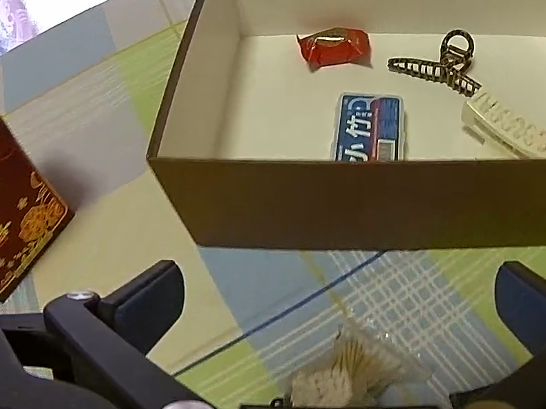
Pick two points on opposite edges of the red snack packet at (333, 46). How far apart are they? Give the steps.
Actual size ≈ 6.8 cm
Opposite edges: (300, 52), (368, 40)
Size in the image = √((368 − 300)² + (52 − 40)²) = 69 px
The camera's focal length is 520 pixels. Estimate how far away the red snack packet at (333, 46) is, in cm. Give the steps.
Distance = focal length × actual size ÷ size in the image = 520 × 6.8 ÷ 69 = 51.2 cm
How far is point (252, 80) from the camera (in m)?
0.493
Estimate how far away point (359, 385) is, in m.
0.279
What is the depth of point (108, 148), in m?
0.448
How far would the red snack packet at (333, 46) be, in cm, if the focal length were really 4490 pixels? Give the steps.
Distance = focal length × actual size ÷ size in the image = 4490 × 6.8 ÷ 69 = 442.5 cm
